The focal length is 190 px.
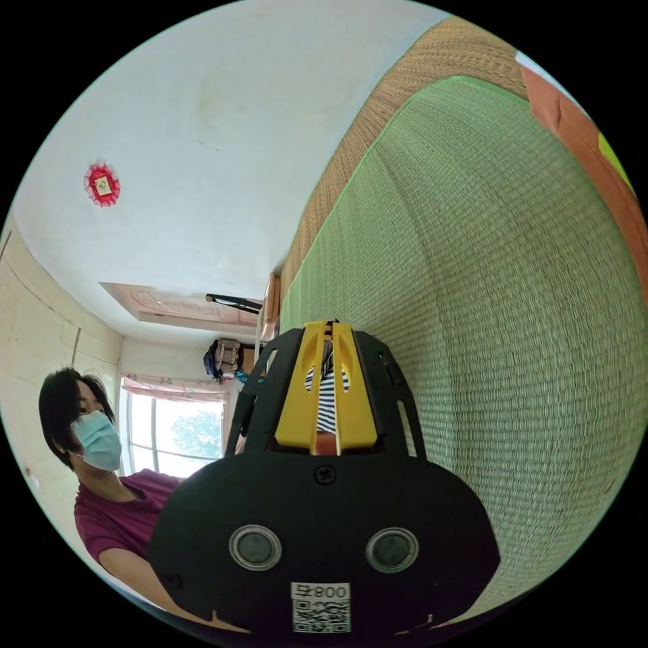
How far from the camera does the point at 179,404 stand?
10.224 feet

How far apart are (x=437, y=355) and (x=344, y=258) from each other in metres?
0.339

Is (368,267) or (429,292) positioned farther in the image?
(368,267)

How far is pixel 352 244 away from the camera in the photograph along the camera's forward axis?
0.421 meters

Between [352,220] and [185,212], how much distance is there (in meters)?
1.056

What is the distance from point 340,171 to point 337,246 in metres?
0.318

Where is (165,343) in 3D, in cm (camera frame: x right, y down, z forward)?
(-332.9, 28.3, 308.8)

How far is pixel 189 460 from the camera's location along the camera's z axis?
296.7 cm

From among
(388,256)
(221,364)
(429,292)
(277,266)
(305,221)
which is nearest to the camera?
(429,292)

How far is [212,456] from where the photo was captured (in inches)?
125.74

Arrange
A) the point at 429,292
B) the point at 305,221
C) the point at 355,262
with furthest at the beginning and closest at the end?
the point at 305,221, the point at 355,262, the point at 429,292

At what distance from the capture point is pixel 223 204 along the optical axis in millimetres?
809

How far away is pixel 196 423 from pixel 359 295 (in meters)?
4.508

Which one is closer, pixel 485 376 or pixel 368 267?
pixel 485 376

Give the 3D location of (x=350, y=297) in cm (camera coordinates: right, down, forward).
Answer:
(5.4, -6.9, 40.3)

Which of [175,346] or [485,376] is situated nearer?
[485,376]

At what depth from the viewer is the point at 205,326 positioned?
2.602 metres

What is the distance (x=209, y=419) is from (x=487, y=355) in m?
4.532

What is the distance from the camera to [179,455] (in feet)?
9.472

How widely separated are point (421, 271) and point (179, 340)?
159.46 inches

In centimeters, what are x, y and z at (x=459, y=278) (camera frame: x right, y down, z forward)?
(14.6, -5.6, 17.3)

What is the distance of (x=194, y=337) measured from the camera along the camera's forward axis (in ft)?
9.426

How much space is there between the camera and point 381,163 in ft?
1.005
